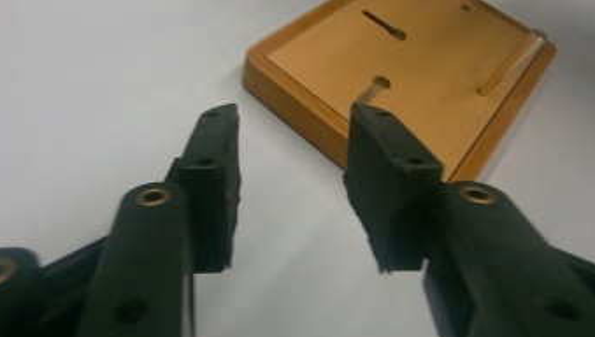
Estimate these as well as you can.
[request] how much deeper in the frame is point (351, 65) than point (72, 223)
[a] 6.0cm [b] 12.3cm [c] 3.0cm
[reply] [a] 6.0cm
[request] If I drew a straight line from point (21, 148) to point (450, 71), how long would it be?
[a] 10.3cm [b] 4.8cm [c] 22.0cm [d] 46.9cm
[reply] [c] 22.0cm
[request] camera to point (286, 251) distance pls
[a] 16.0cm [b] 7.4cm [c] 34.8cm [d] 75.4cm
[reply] [a] 16.0cm
